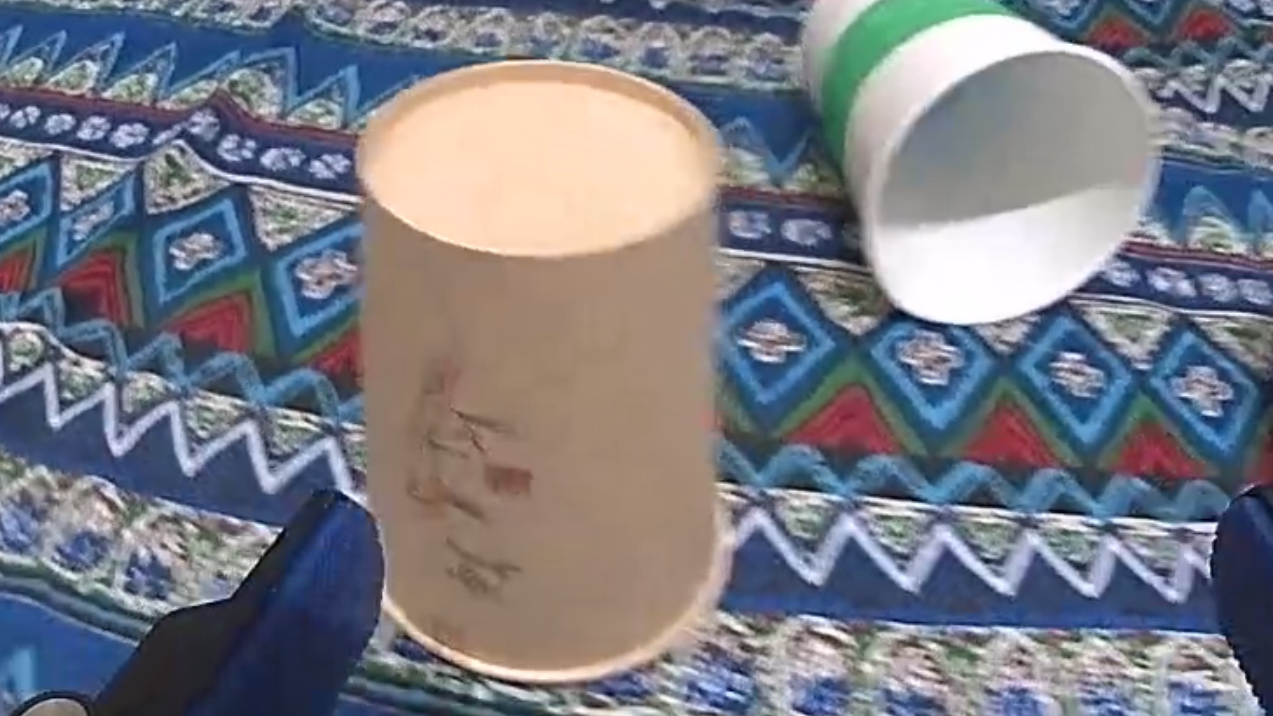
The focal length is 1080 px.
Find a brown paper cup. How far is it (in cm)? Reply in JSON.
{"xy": [538, 297], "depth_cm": 13.3}
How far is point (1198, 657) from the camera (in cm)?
19.2
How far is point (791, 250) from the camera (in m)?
0.277
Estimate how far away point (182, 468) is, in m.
0.193
